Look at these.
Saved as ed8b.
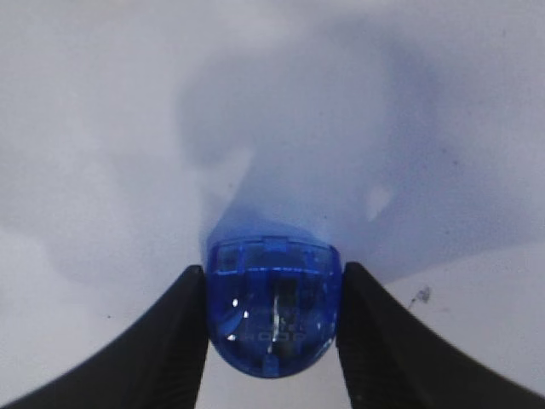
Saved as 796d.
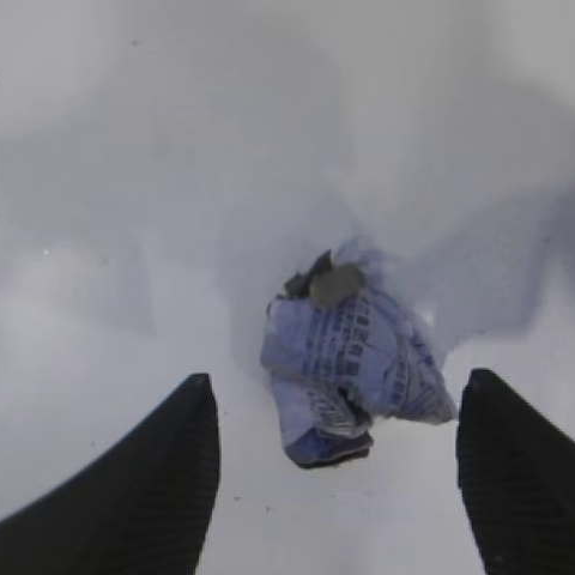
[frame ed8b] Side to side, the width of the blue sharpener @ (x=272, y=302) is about 35 mm.
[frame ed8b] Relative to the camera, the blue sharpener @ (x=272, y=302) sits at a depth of 110 mm.
